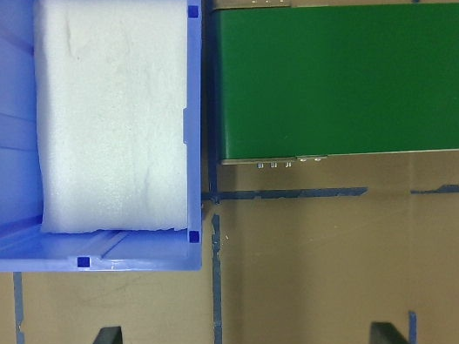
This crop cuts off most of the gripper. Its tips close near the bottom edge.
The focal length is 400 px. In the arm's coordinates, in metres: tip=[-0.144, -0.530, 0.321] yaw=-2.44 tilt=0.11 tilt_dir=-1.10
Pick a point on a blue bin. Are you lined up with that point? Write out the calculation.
Blue bin: at (6, 240)
Going straight down, the gripper lands at: (218, 235)
Error right in the picture ~ -0.206 m
Error up in the picture ~ 0.012 m
Picture right, in the arm's axes = (cos(yaw), sin(yaw)) = (cos(-2.44), sin(-2.44)) = (-0.764, -0.645)
Picture up, in the arm's axes = (-sin(yaw), cos(yaw)) = (0.645, -0.764)
Move = error right * picture right + error up * picture up = -0.206 * (-0.764, -0.645) + 0.012 * (0.645, -0.764) = (0.165, 0.124) m
New position = tip + move = (-0.144, -0.530) + (0.165, 0.124) = (0.021, -0.406) m
Length of the move = sqrt(0.165**2 + 0.124**2) = 0.206 m
Lined up (within 0.02 m)? 0.206 >= 0.02, so no
